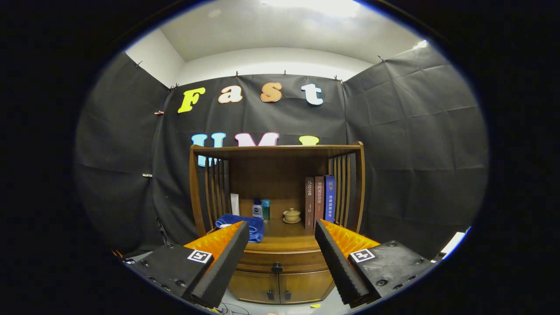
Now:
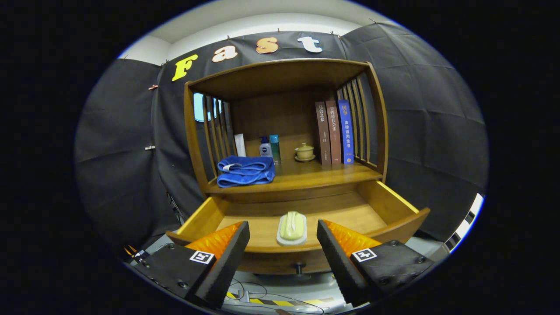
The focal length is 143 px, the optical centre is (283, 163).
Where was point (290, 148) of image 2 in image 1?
[279, 210]
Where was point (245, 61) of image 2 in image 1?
[248, 109]
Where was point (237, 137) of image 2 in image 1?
[233, 196]
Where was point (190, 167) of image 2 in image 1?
[183, 203]
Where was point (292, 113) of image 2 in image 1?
[285, 177]
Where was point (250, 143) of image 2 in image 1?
[244, 202]
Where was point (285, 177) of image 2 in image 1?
[272, 239]
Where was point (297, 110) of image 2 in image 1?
[289, 176]
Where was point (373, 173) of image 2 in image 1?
hidden
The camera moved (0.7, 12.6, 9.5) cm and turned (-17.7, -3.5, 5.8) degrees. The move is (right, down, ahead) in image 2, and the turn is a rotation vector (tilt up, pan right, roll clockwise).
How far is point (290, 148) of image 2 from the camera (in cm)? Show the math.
In image 1: (279, 210)
Lens distortion: too large to triangulate
Depth by eye ~ 69.1 cm
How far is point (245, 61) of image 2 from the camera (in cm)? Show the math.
In image 1: (248, 109)
Lens distortion: too large to triangulate
Depth by eye ~ 83.5 cm
